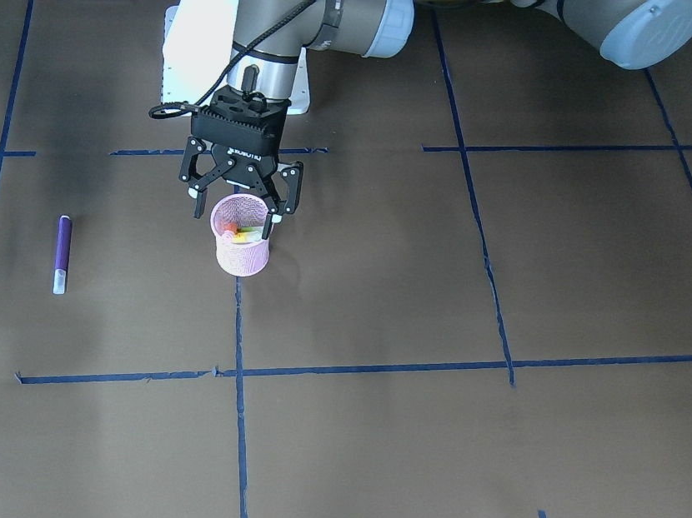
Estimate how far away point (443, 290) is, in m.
0.911
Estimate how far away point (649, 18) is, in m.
0.682
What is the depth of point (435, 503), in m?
0.775
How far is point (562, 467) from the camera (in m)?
0.803
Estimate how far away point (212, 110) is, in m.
0.582
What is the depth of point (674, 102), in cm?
108.8
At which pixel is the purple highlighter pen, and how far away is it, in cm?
(62, 261), 88.2 cm
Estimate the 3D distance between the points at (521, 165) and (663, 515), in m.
0.586
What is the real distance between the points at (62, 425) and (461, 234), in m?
0.684
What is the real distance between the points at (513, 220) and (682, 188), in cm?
32.4
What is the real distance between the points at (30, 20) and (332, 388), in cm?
90.3
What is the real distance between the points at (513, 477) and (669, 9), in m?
0.611
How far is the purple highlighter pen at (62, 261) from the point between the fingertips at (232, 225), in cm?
30.5
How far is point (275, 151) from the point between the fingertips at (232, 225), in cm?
12.0
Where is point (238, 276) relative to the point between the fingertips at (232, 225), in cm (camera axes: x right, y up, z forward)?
-0.3, -5.9, 14.9
